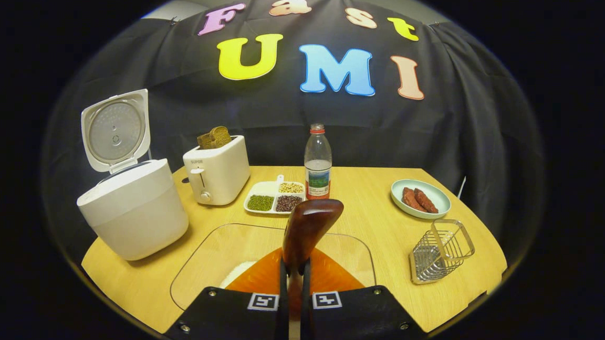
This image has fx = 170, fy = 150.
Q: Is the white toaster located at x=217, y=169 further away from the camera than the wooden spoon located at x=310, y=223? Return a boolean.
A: true
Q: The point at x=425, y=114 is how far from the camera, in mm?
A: 687mm
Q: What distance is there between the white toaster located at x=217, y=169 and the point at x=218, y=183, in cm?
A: 4.3cm
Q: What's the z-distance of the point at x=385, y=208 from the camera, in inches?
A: 16.5in
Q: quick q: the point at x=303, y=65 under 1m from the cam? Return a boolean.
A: true
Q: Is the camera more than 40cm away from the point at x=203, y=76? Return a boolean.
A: true
